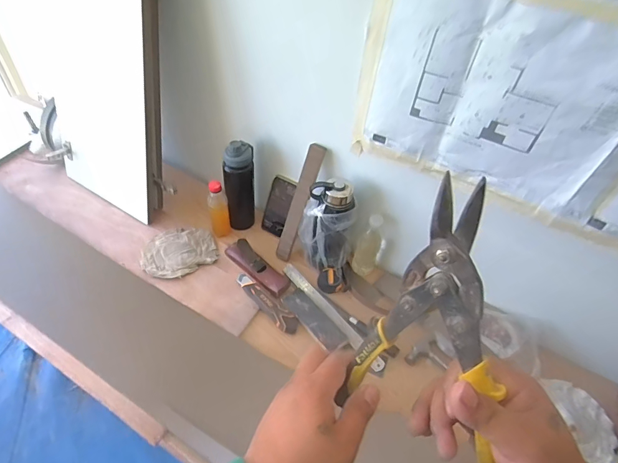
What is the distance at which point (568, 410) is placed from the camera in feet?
2.647

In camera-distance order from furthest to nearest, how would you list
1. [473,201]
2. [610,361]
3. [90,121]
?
[90,121], [610,361], [473,201]

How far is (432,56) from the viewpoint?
626 mm

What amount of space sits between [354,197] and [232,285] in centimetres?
36.6

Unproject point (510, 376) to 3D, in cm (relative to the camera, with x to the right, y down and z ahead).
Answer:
(14.9, 10.8, 29.5)

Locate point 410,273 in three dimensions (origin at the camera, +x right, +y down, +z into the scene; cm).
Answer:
(7.8, 3.3, 30.4)

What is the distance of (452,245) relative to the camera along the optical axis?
275mm

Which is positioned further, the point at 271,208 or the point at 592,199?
the point at 271,208

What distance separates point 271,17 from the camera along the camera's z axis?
79.2 cm

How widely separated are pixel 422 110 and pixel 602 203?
0.310m

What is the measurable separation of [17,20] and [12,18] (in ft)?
0.058

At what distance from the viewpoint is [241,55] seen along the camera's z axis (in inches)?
34.48

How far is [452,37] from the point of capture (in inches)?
23.51

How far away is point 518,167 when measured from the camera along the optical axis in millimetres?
664

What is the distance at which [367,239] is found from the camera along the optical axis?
36.41 inches

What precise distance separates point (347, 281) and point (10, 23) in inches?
61.58

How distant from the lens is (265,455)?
0.284 metres

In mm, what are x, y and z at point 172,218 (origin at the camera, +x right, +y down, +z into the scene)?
(-401, -37, 1104)

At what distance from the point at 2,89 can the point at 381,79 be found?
166.5cm

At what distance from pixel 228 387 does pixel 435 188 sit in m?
0.615

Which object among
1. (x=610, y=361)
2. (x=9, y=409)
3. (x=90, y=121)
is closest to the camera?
(x=610, y=361)
